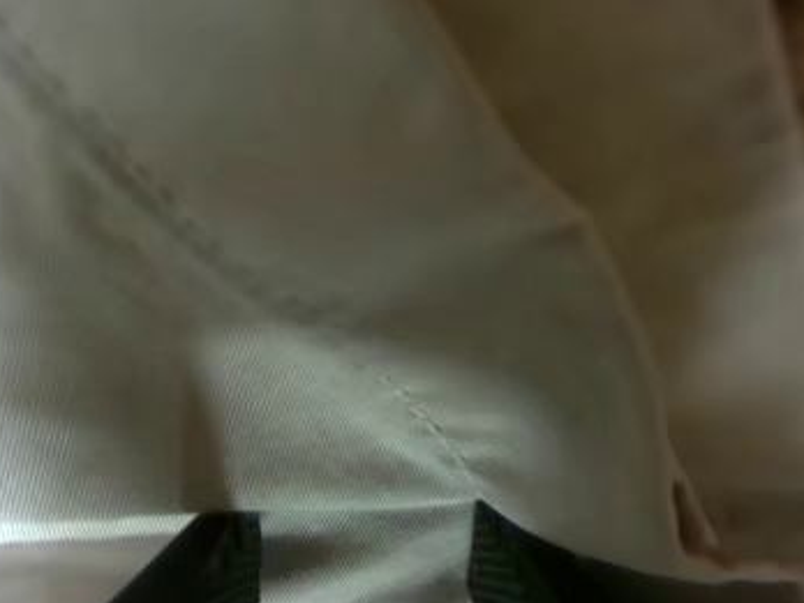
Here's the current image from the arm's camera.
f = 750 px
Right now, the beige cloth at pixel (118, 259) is 0.049 m from the gripper tips.
